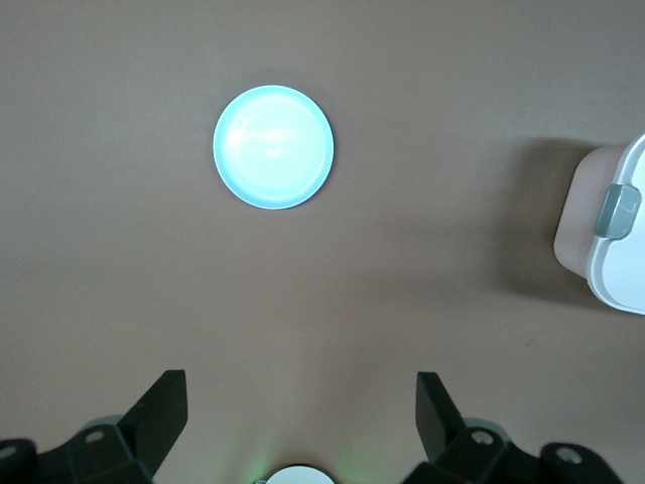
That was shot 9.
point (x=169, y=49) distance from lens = 0.589 m.
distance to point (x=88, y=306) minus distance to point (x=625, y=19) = 0.108 m.
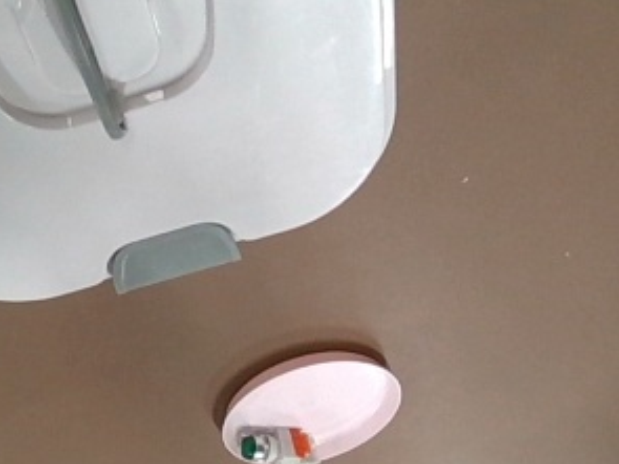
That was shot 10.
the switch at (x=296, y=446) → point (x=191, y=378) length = 0.149 m.
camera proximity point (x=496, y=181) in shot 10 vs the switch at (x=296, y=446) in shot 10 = Point (x=496, y=181) in shot 10.
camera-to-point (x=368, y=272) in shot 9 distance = 0.650 m.
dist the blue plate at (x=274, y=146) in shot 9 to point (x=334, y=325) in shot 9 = 0.312 m.
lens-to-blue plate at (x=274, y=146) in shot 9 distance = 0.604 m.
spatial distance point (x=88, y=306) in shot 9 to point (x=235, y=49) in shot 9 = 0.494 m.
